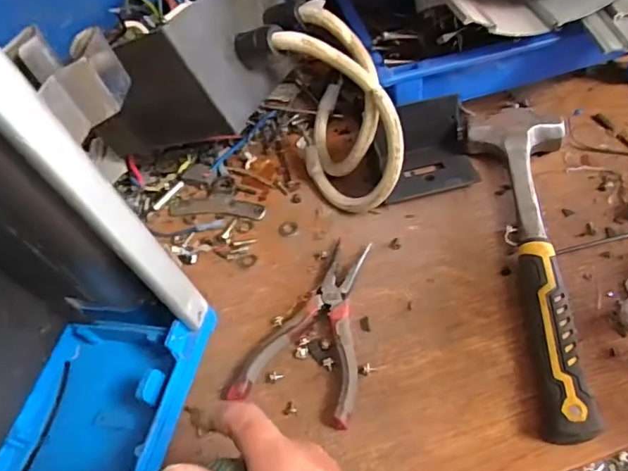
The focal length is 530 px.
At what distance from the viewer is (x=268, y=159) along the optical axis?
1.712ft

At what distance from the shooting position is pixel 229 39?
415mm

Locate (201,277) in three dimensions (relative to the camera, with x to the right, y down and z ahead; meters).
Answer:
(-0.090, 0.035, 0.458)

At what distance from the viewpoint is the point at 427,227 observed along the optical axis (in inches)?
17.91

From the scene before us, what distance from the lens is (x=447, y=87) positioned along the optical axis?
0.518 m

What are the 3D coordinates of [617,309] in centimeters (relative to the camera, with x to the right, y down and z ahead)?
(23.8, 5.8, 37.6)

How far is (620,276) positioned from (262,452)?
312 mm

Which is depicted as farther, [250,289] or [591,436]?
[250,289]

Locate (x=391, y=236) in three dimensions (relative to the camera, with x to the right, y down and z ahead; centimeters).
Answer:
(6.9, 0.1, 45.5)

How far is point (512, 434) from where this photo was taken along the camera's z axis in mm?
337

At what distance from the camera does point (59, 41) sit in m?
0.600

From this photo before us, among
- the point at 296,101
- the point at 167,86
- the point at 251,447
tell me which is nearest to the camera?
the point at 251,447

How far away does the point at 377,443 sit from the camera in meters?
0.362

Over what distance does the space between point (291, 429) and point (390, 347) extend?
0.301 ft

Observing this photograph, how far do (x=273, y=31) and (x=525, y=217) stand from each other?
248mm

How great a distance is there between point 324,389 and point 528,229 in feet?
0.684

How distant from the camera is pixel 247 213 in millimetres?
492

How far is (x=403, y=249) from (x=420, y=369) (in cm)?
11.0

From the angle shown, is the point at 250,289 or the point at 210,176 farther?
the point at 210,176

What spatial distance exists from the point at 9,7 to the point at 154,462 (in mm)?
467

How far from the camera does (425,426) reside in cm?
35.8

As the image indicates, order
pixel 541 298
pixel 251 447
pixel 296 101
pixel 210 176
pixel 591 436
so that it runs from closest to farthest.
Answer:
pixel 251 447 → pixel 591 436 → pixel 541 298 → pixel 210 176 → pixel 296 101

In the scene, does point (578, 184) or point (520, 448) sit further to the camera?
point (578, 184)
